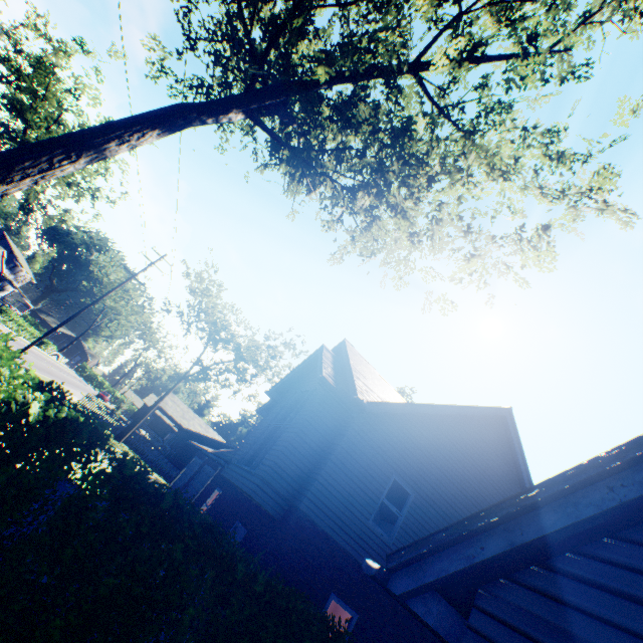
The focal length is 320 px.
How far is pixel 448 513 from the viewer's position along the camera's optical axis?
10.7m

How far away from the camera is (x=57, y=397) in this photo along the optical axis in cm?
486

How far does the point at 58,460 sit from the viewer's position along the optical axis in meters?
4.12

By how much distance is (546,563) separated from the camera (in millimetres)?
2785

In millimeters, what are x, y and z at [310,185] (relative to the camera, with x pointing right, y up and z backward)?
(-382, 4929, -11641)

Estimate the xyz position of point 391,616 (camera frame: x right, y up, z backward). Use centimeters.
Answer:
(195, -822, -896)

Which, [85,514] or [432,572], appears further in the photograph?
[85,514]

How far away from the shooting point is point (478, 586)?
3016 mm

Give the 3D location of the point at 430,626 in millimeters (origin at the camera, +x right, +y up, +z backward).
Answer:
(1075, -3006, -3170)

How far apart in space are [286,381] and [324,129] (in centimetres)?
992

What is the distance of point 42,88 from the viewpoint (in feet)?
102

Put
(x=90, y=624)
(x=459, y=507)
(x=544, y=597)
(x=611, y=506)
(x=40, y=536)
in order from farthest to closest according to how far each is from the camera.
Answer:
(x=459, y=507)
(x=40, y=536)
(x=90, y=624)
(x=544, y=597)
(x=611, y=506)

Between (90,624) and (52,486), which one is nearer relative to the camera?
(90,624)

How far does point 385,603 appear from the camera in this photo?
8.98 meters

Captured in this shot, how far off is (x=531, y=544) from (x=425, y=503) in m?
9.09

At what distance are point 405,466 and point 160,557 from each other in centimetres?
798

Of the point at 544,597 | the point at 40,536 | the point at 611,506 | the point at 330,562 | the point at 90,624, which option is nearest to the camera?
the point at 611,506

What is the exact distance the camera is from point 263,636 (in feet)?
15.1

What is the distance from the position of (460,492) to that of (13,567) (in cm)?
1168

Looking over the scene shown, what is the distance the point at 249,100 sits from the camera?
690 cm

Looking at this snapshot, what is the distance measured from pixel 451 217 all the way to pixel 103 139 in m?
8.40

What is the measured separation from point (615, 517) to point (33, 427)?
246 inches

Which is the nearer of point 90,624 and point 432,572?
point 432,572
